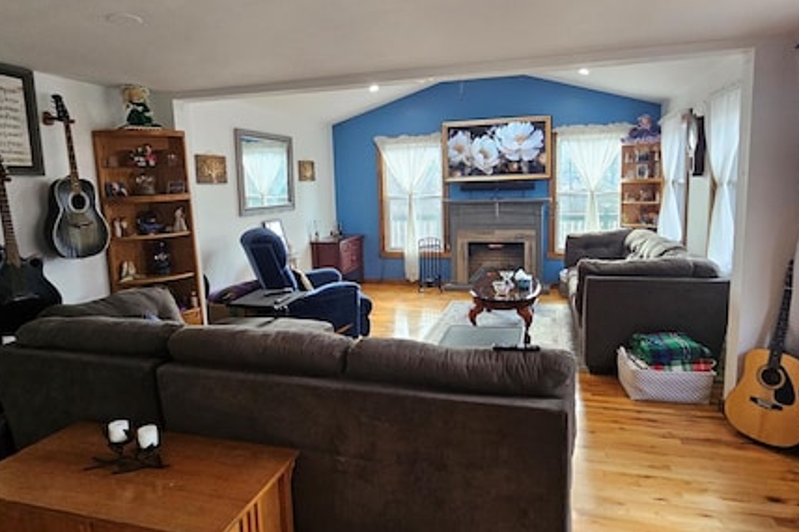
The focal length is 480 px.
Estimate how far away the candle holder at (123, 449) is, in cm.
159.5
